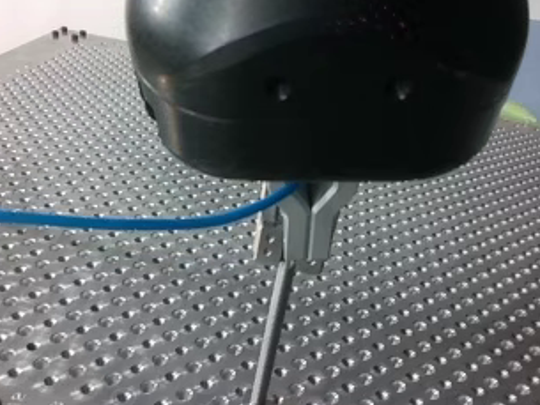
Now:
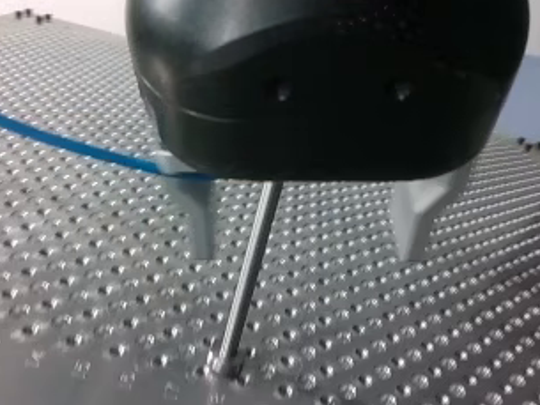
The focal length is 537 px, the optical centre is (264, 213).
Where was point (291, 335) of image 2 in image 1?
[316, 379]
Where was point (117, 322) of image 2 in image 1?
[160, 379]
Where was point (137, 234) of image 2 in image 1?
[173, 279]
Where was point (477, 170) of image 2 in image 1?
[510, 164]
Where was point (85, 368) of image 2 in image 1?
out of view
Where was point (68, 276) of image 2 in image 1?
[115, 333]
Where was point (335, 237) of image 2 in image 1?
[358, 264]
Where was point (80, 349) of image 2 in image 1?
out of view
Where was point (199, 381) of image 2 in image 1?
out of view
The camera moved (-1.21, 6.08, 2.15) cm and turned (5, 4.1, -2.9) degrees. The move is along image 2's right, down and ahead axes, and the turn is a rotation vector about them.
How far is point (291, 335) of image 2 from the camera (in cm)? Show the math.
Match in image 1: (316, 379)
Lens distortion: small
Corrected for the turn = (316, 379) rotated by (-5, -4.1, 2.9) degrees = (269, 433)
Parallax in y = 433 - 335 = 98 px
Pixels from centre = 433 - 213 = 220 px
Depth = (focal length * move down - pixels from centre * move ahead) / parallax = (537 * 6.08 - 220 * 2.15) / 98 = (3264.96 - 473) / 98 = 2791.96 / 98 = 28.5 cm
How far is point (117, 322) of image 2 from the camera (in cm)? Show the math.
Match in image 1: (160, 379)
Lens distortion: small
Corrected for the turn = (160, 379) rotated by (-5, -4.1, 2.9) degrees = (106, 429)
Parallax in y = 429 - 322 = 107 px
Pixels from centre = 429 - 213 = 216 px
Depth = (focal length * move down - pixels from centre * move ahead) / parallax = (537 * 6.08 - 216 * 2.15) / 107 = (3264.96 - 464.4) / 107 = 2800.56 / 107 = 26.2 cm
